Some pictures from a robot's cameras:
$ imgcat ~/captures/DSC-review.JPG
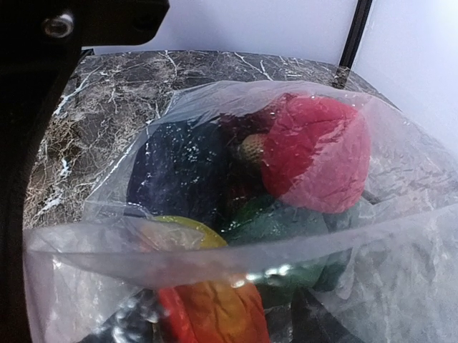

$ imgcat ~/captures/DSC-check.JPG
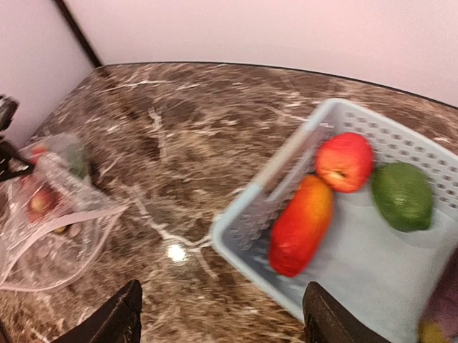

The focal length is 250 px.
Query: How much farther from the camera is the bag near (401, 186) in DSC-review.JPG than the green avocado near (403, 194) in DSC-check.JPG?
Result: 5.0 cm
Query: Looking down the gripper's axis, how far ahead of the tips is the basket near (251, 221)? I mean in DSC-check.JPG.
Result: 12.1 cm
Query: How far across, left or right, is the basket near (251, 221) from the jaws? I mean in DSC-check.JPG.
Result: Right: 2.6 cm
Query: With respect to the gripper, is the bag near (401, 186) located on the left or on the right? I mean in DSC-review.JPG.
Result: Right
